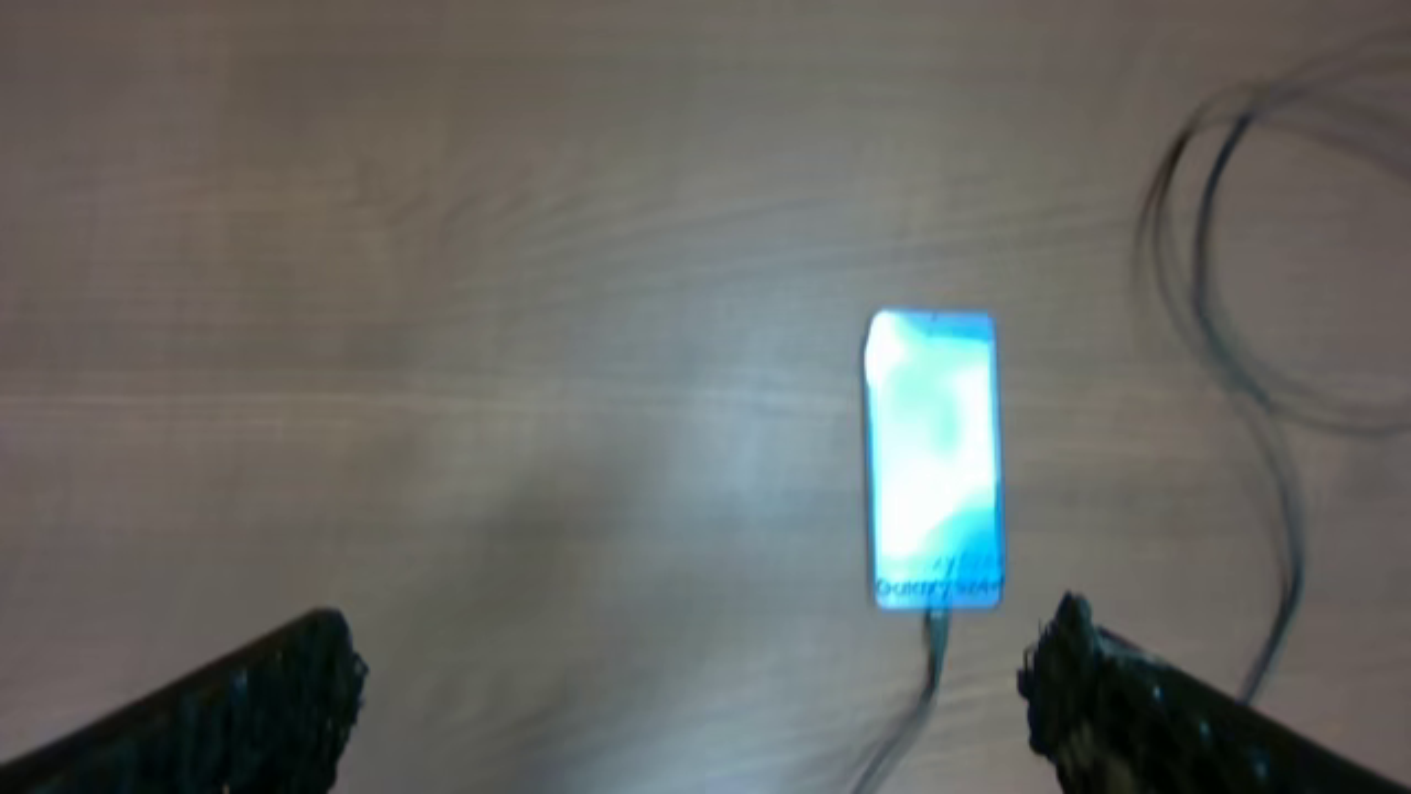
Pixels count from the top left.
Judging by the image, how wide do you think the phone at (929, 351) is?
78 millimetres

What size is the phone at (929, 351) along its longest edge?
171 millimetres

